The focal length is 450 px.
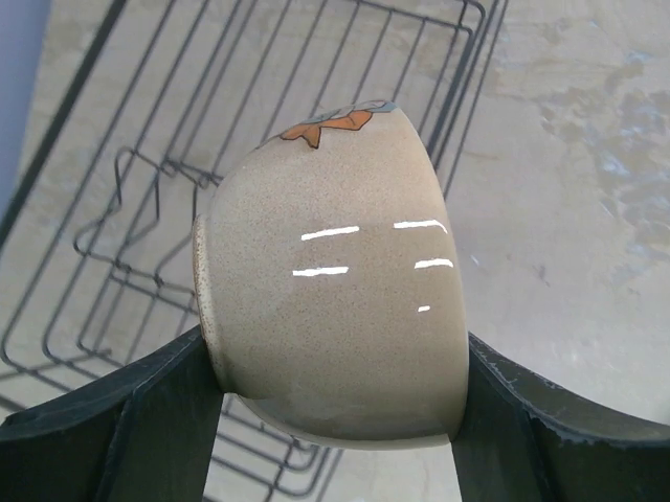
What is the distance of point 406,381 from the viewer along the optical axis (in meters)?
0.097

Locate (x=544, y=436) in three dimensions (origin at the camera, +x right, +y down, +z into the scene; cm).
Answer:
(3.1, 2.7, 6.4)

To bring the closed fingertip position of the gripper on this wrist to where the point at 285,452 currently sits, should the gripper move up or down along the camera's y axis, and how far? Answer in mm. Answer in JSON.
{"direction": "down", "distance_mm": 134}

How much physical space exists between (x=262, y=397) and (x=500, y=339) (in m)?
0.287

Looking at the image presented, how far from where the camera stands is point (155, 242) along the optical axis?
40.2 centimetres

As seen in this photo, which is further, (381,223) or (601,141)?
(601,141)

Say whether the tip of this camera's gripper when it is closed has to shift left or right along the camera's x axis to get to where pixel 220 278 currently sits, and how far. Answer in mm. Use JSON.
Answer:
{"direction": "left", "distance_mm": 26}

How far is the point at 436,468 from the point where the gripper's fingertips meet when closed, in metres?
0.250

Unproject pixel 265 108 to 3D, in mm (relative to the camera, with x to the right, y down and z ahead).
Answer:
(-62, -129, 411)

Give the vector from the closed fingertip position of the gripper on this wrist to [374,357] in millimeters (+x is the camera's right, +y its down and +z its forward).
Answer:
(8, -2, -52)

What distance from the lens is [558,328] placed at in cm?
34.5

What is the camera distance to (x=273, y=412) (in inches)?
4.26

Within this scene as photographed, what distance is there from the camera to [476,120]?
0.384 meters

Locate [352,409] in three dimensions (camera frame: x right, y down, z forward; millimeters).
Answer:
(4, 35, 100)

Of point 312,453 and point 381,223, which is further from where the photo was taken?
point 312,453

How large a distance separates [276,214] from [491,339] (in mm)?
294

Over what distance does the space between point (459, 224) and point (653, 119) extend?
0.187 m

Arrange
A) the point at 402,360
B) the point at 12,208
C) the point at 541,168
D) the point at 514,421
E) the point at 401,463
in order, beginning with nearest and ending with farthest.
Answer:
the point at 514,421
the point at 402,360
the point at 401,463
the point at 541,168
the point at 12,208

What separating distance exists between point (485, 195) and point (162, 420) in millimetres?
332

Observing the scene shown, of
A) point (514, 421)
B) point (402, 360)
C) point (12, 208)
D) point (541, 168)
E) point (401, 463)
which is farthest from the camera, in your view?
point (12, 208)

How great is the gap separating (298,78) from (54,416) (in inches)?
15.14

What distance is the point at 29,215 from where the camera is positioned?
0.425m

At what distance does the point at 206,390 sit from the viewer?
0.389 feet

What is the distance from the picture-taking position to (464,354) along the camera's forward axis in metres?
0.102

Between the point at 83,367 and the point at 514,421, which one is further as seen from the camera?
the point at 83,367

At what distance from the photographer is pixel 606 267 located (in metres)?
0.348

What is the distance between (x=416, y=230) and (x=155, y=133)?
0.387 m
